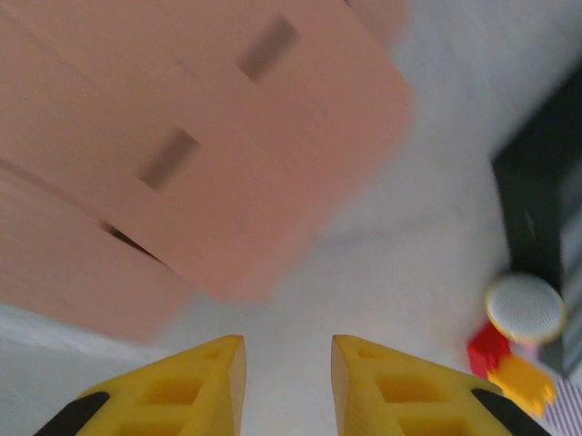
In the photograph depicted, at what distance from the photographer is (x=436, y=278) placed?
0.806 ft

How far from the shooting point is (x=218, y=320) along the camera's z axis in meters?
0.157

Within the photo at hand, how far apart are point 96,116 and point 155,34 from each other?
0.093 feet

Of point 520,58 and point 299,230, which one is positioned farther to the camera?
point 520,58

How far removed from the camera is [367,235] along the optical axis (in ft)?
0.619

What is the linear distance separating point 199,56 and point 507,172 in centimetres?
20.3

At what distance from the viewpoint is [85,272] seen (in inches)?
4.67

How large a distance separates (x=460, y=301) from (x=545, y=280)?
0.071 meters

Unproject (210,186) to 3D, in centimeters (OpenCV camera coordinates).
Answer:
(-2.7, -1.2, 12.8)

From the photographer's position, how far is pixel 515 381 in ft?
1.008

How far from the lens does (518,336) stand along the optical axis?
272 millimetres

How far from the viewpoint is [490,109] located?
8.05 inches

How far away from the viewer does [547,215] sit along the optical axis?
22.7cm

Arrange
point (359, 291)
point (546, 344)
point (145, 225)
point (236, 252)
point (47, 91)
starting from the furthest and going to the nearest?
point (546, 344) → point (359, 291) → point (236, 252) → point (145, 225) → point (47, 91)

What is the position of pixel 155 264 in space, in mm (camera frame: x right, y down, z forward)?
(-48, 17, 130)

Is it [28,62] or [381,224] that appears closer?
[28,62]

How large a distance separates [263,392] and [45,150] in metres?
0.157
